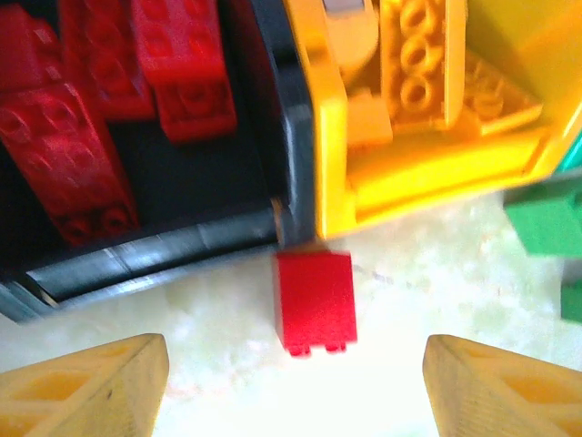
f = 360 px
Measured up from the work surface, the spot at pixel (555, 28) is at 61 millimeters.
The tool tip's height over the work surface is 84 millimeters.
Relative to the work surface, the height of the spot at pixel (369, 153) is 36 millimeters.
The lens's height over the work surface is 181 millimeters.
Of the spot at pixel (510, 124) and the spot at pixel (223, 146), the spot at pixel (510, 124) is higher.
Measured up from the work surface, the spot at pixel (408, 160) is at 44 millimeters.
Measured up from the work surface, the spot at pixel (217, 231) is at 42 millimeters.
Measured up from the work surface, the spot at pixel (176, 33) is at 46 millimeters.
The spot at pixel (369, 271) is 0 millimeters above the work surface.
